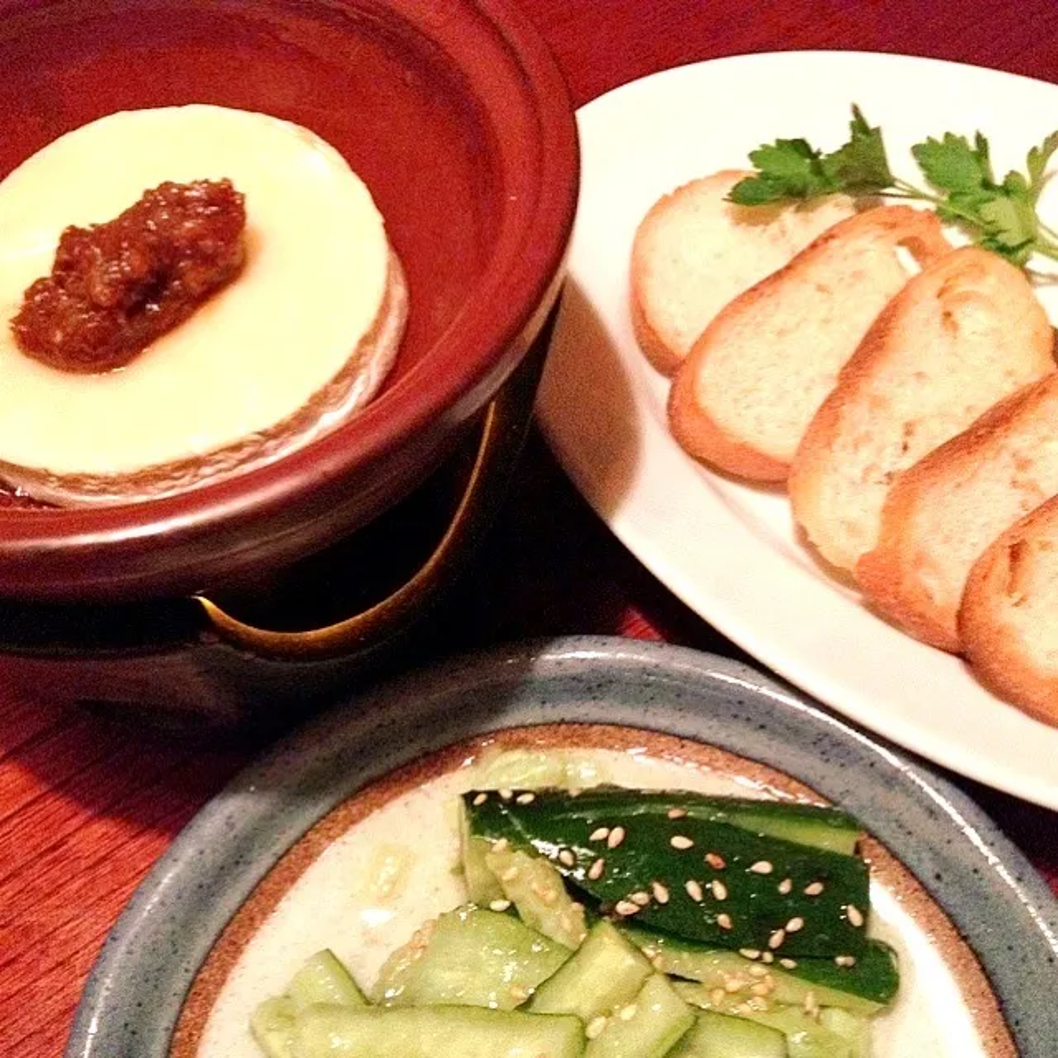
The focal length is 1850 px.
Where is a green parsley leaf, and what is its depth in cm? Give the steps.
Pixel: (784, 174)
Edges: (731, 189), (820, 166)
Span in the image = sqrt((820 - 731)^2 + (189 - 166)^2) = 92 px
Real span ≈ 1.9 cm
Distance = focal length * real span / span in the image = 1850 * 1.9 / 92 = 38.2 cm
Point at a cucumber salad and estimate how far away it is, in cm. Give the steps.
Pixel: (619, 941)
Edges: (257, 1010), (867, 906)
Span in the image = sqrt((867 - 257)^2 + (1010 - 906)^2) = 619 px
Real span ≈ 9.9 cm
Distance = focal length * real span / span in the image = 1850 * 9.9 / 619 = 29.6 cm
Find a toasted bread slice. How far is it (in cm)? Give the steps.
Pixel: (915, 392)
Edges: (805, 531), (1017, 270)
Span in the image = sqrt((1017 - 805)^2 + (531 - 270)^2) = 336 px
Real span ≈ 6.5 cm
Distance = focal length * real span / span in the image = 1850 * 6.5 / 336 = 35.8 cm
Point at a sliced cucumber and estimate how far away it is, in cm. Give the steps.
Pixel: (690, 868)
Edges: (465, 802), (865, 918)
Span in the image = sqrt((865 - 465)^2 + (918 - 802)^2) = 416 px
Real span ≈ 6.8 cm
Distance = focal length * real span / span in the image = 1850 * 6.8 / 416 = 30.2 cm
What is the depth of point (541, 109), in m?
0.287
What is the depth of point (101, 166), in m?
0.311
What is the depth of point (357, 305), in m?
0.295
